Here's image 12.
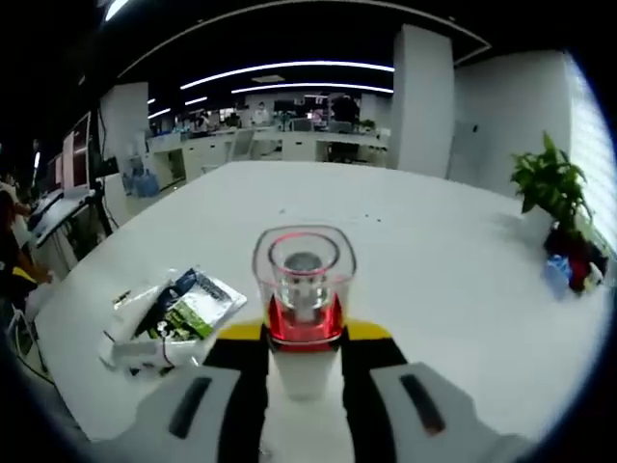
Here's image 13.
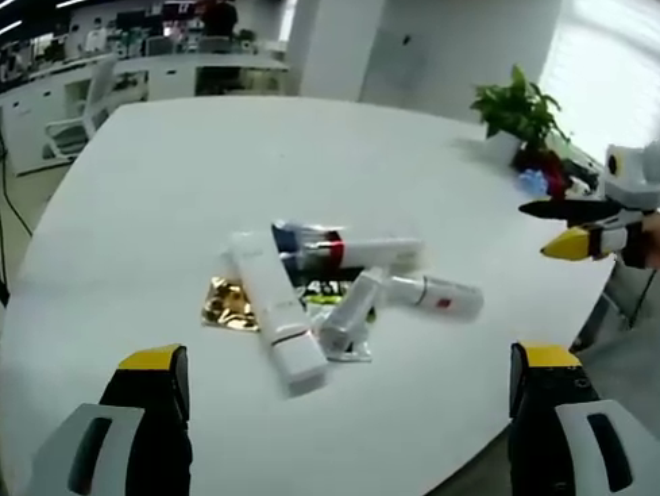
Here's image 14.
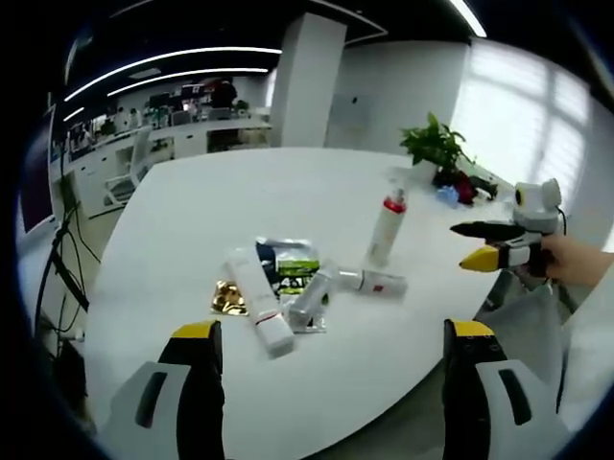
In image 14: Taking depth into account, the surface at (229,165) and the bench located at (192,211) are 39 cm apart.
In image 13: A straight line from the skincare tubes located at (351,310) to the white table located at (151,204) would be 33 cm long.
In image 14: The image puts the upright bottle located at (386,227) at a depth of 35 cm.
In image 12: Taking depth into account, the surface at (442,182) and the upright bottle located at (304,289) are 101 cm apart.
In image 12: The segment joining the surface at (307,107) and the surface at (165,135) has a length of 325 cm.
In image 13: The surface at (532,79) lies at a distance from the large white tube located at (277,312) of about 258 cm.
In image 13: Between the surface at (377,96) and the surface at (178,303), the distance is 358 cm.
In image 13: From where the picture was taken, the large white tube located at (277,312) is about 25 cm away.
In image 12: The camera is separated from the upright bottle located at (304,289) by 7 cm.
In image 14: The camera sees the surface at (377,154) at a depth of 138 cm.
